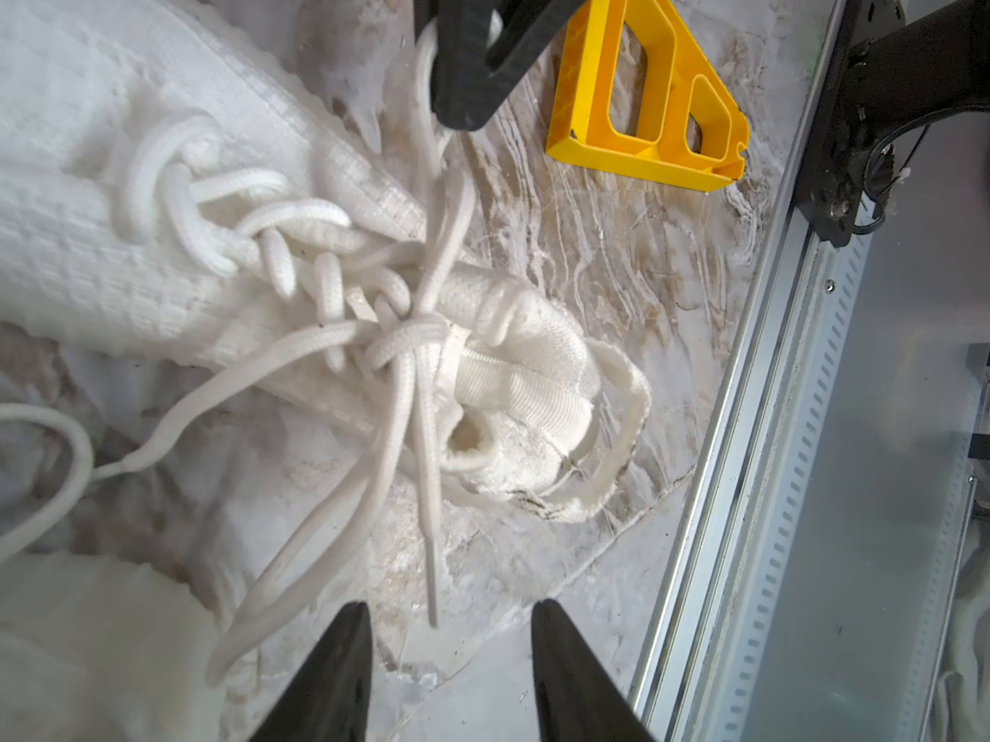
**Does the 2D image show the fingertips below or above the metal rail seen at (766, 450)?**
Below

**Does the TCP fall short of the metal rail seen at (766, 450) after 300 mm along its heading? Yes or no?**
No

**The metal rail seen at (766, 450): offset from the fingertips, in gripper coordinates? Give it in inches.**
right by 8.7; down by 3.2; forward by 7.0

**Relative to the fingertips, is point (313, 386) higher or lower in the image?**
Higher

